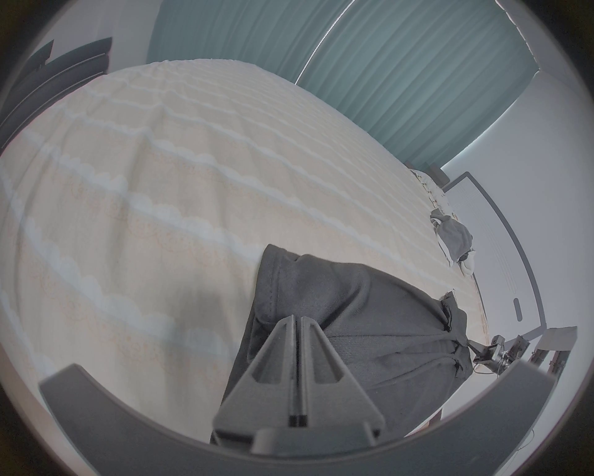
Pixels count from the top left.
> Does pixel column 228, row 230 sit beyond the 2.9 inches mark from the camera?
yep
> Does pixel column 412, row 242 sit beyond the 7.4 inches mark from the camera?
yep
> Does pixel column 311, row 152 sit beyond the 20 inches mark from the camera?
nope
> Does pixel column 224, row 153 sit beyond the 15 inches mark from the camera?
nope
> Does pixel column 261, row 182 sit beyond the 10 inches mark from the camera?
nope
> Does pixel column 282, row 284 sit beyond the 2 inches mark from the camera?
yep
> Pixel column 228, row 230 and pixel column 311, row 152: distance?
about 9.2 inches
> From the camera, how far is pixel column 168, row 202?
about 4.4 inches
